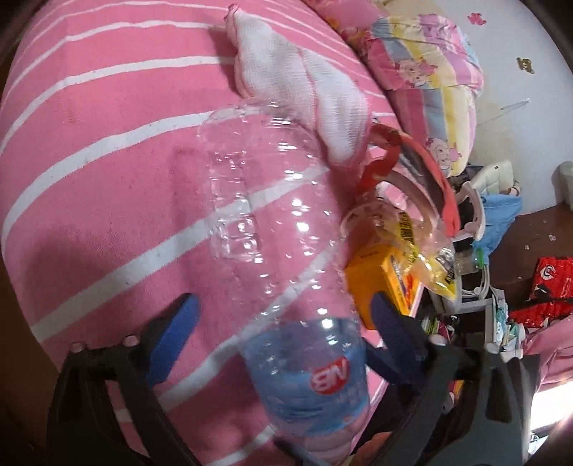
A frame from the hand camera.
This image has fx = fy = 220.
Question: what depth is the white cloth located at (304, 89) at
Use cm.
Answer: Along the camera's viewing axis, the white cloth located at (304, 89) is 15cm out.

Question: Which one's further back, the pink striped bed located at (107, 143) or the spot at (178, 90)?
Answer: Seen from the camera, of the pink striped bed located at (107, 143) and the spot at (178, 90) the further one is the spot at (178, 90).

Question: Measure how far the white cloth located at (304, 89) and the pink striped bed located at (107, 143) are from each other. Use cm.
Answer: The straight-line distance between the white cloth located at (304, 89) and the pink striped bed located at (107, 143) is 14cm.

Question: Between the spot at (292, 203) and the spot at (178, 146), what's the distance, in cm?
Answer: The actual distance between the spot at (292, 203) and the spot at (178, 146) is close to 9cm.

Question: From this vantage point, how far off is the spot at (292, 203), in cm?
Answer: The distance between the lens and the spot at (292, 203) is 17cm.

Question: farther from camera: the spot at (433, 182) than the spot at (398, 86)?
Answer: No

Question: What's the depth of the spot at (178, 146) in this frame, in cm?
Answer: From where the picture was taken, the spot at (178, 146) is about 11cm away.

